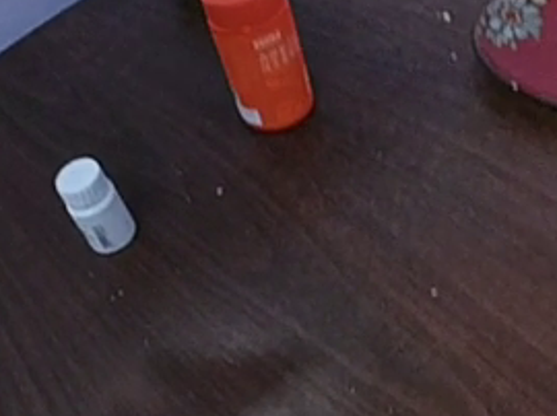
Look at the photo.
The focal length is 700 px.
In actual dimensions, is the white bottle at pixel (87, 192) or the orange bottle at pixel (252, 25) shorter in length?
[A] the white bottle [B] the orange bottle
A
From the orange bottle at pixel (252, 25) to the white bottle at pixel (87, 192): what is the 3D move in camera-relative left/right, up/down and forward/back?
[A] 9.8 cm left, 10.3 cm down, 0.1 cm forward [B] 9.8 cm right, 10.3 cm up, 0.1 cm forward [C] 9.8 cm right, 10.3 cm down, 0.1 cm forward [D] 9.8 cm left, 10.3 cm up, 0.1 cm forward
A
